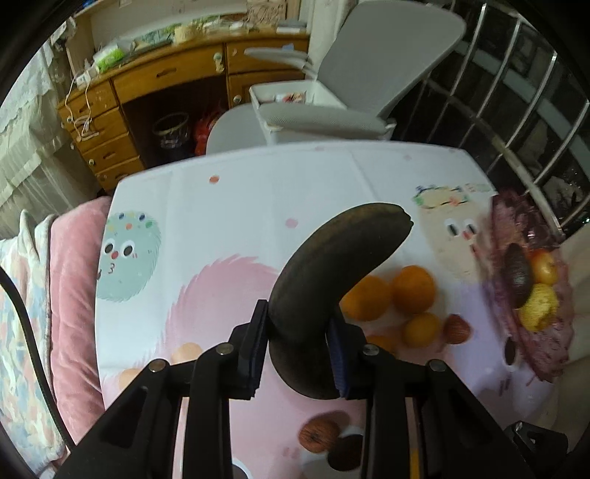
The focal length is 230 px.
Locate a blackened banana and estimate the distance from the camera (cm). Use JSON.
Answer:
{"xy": [332, 273], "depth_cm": 9.2}

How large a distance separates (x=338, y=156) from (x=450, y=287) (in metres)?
0.22

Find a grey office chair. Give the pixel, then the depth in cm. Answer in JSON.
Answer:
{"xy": [332, 111], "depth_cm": 32.2}

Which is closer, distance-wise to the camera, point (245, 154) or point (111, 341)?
point (111, 341)

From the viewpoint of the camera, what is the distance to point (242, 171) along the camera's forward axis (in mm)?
267

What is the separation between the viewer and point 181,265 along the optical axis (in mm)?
205

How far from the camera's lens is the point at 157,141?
102.2 cm

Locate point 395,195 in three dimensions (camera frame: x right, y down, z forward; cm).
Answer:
(13.2, -7.1, 26.8)

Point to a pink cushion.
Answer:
(70, 295)

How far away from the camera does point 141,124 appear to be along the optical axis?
0.85 m

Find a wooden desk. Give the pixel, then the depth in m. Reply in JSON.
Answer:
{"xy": [166, 81], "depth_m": 0.621}

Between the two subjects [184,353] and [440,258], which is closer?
[184,353]

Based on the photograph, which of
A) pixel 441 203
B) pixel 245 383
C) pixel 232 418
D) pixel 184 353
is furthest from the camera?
pixel 441 203

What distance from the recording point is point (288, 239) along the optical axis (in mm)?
226

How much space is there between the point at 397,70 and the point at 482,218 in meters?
0.36

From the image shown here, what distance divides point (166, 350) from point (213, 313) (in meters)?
0.06

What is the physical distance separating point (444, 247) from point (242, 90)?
3.134 ft

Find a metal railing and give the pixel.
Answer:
(530,110)

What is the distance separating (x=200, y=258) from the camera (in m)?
0.21

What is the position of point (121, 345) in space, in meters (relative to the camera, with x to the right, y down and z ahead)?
(-0.168, 0.093, 0.160)

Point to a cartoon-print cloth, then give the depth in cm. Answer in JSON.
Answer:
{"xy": [229, 206], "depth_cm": 24.0}

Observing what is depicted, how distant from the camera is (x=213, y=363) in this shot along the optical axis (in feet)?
0.23

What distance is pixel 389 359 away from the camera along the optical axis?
0.235 feet
